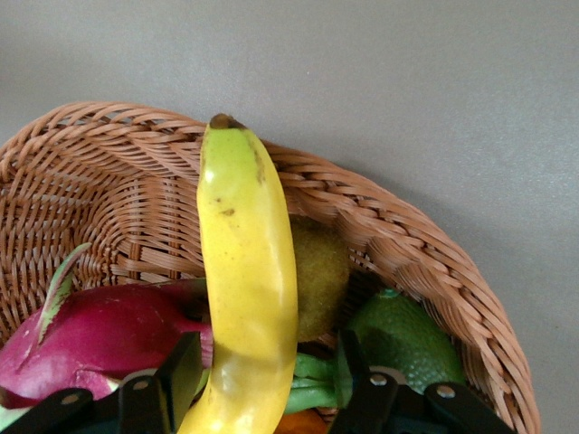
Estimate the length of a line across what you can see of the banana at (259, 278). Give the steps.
Actual size ~ 3.8 cm
Edges: (207, 274), (296, 281)
Size in the image = sqrt((296 - 207)**2 + (281 - 274)**2) = 89 px
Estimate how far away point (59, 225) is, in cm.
25.8
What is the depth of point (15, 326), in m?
0.253
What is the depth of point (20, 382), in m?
0.173
